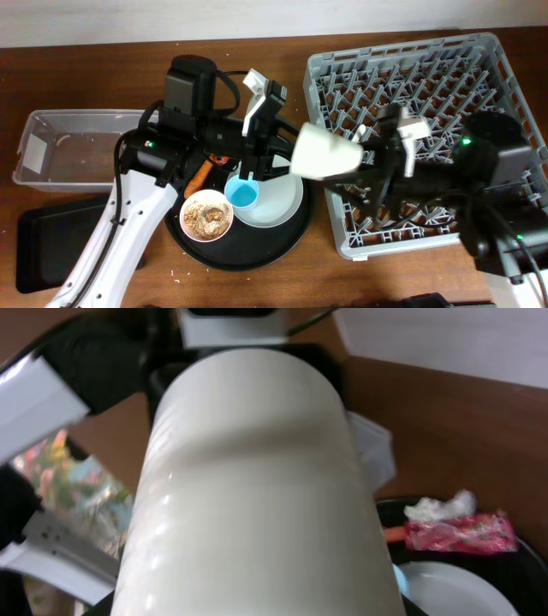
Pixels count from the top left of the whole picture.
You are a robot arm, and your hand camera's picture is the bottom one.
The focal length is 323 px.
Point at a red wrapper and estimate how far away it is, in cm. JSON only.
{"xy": [451, 533], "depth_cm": 45.5}
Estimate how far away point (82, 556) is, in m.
0.39
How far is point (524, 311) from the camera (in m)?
0.53
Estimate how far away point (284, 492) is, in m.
0.06
